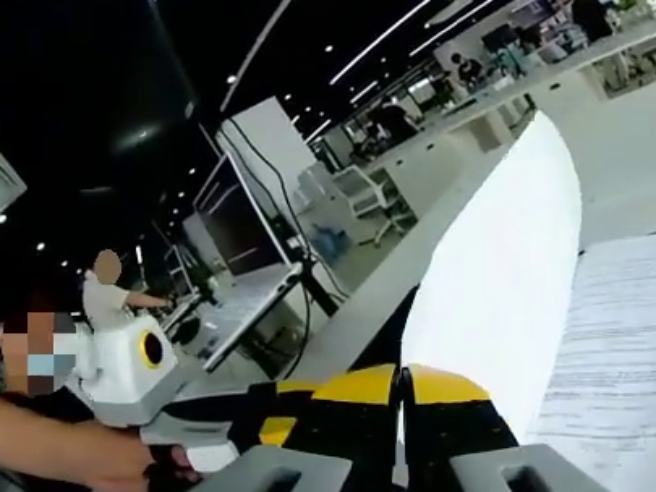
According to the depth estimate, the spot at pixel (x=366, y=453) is 0.066 m from the camera.
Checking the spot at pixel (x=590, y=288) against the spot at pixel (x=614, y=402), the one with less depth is the spot at pixel (x=614, y=402).
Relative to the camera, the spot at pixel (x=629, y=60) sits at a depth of 2.292 m.
